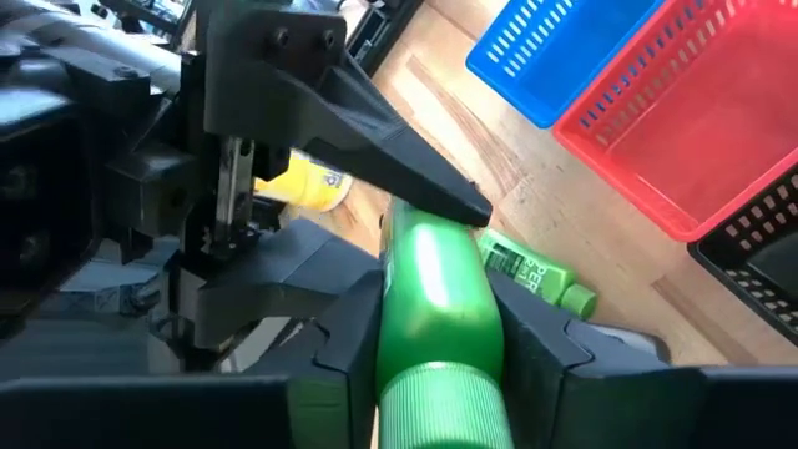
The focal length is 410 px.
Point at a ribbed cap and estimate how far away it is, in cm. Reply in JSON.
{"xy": [445, 409], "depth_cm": 6.1}
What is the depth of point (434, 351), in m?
0.070
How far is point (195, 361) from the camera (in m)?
0.143
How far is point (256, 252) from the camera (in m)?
0.143
